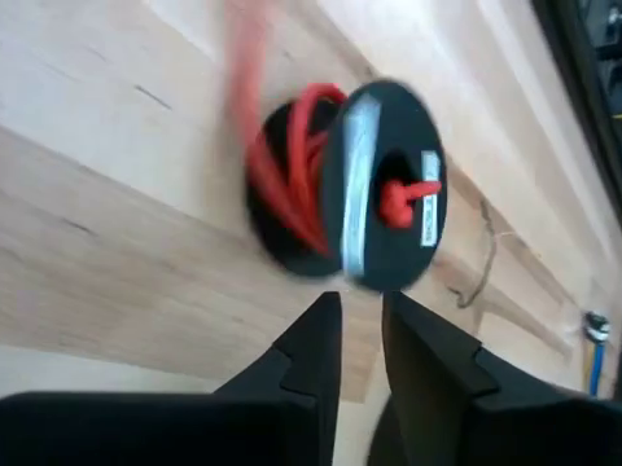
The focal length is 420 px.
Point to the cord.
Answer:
[297, 154]

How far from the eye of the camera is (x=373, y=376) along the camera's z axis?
19.3 cm

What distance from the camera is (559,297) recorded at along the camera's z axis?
0.39m

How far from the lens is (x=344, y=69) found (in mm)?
167

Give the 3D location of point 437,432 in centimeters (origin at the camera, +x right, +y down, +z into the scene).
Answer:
(2.0, 3.1, 6.5)

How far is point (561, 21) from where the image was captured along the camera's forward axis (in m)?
0.30

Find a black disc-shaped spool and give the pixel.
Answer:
(391, 206)

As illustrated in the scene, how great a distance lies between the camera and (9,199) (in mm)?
96

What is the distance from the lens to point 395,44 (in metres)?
0.19

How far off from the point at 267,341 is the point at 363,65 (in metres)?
0.12

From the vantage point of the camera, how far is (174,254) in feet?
0.41

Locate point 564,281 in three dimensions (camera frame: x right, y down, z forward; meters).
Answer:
(0.242, 0.046, 0.398)

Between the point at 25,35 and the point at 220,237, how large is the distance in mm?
72

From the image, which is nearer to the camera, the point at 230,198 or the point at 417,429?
the point at 417,429

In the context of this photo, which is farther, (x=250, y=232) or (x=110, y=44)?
(x=250, y=232)

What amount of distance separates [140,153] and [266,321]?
72 millimetres

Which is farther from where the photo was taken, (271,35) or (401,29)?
(401,29)

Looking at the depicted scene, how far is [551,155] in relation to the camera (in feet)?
1.11

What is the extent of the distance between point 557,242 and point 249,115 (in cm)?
34.0
